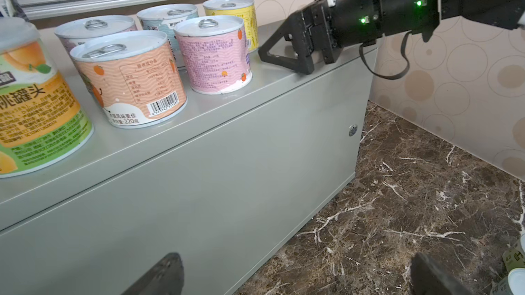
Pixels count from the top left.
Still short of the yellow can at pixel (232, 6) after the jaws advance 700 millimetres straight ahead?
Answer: no
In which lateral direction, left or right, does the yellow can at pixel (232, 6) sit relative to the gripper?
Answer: That's left.
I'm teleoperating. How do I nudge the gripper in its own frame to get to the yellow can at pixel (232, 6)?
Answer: Shift 87 millimetres to the left, 90 millimetres up and 307 millimetres forward.
